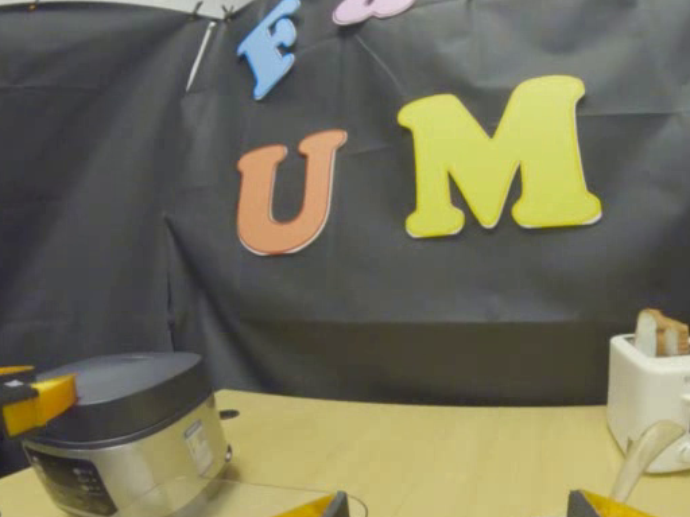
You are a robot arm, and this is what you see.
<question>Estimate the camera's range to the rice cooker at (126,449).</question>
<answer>Around 36.2cm.</answer>
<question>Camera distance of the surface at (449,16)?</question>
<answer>Around 84.2cm.</answer>
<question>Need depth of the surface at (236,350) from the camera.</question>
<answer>Around 111.6cm.</answer>
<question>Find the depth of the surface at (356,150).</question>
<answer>Around 95.1cm.</answer>
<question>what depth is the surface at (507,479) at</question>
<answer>Around 45.1cm.</answer>
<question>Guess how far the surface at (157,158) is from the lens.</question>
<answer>Around 131.8cm.</answer>
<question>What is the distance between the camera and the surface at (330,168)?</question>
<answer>Around 99.1cm.</answer>
